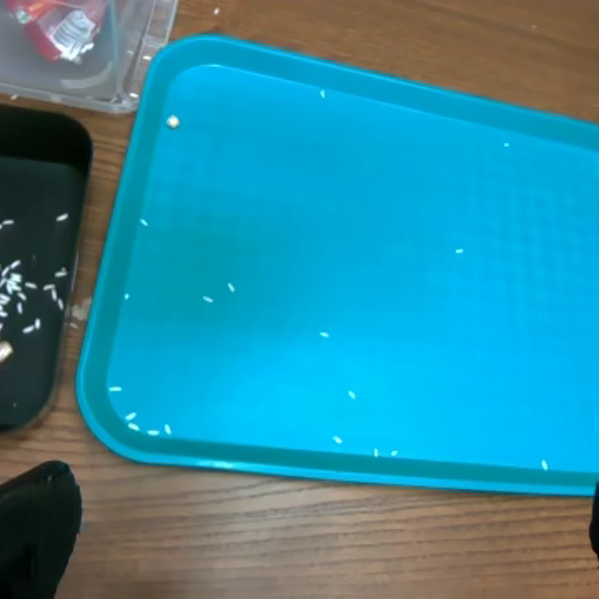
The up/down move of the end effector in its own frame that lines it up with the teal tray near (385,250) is 2.5 in down.
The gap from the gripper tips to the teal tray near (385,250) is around 11.6 in.
